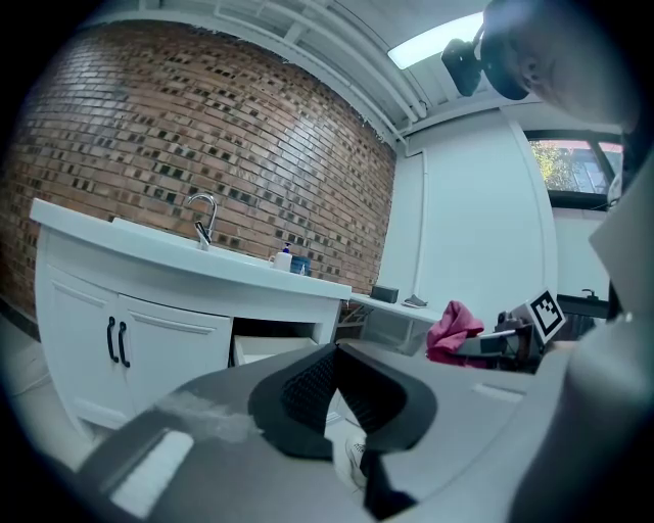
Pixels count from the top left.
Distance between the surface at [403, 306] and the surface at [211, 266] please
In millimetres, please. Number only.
869
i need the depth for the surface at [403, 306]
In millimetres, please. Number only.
794
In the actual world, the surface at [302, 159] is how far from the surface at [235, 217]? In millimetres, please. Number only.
586
